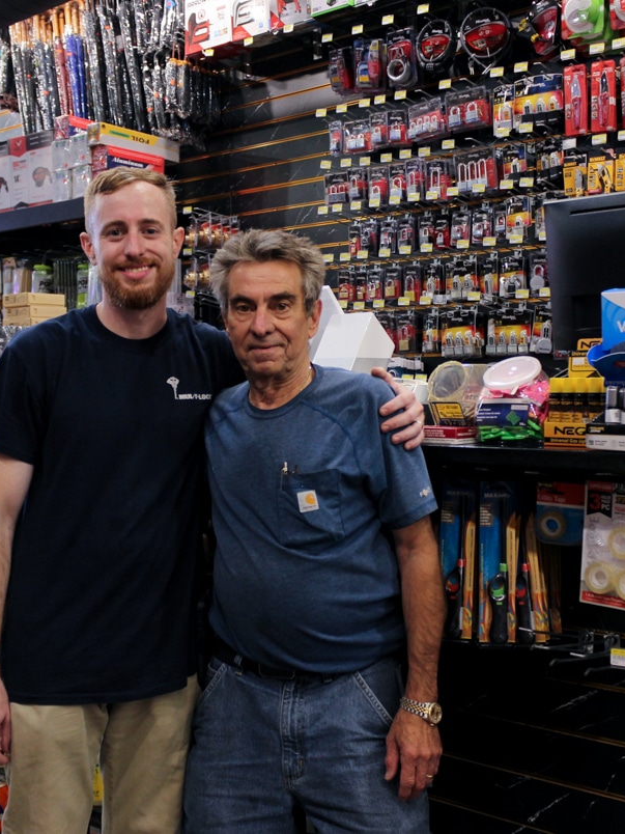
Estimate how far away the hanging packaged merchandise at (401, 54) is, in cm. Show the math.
Edges: (399, 29), (402, 89)
Actual size ≈ 29.3 cm
Size in pixels = √((402 - 399)² + (89 - 29)²) = 60 px
Focal length ≈ 920 px
Distance = focal length × actual size / size in pixels = 920 × 29.3 / 60 = 449.3 cm
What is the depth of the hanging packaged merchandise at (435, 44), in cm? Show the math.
Edges: (435, 19), (435, 76)
Actual size ≈ 27.4 cm
Size in pixels = 76 - 19 = 57 px
Distance = focal length × actual size / size in pixels = 920 × 27.4 / 57 = 442.2 cm
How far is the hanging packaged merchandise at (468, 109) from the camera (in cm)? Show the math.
Edges: (445, 109), (492, 109)
Actual size ≈ 21.8 cm
Size in pixels = 492 - 445 = 47 px
Distance = focal length × actual size / size in pixels = 920 × 21.8 / 47 = 426.7 cm
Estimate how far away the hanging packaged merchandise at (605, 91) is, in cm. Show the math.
Edges: (603, 59), (603, 132)
Actual size ≈ 31.9 cm
Size in pixels = 132 - 59 = 73 px
Distance = focal length × actual size / size in pixels = 920 × 31.9 / 73 = 402.0 cm
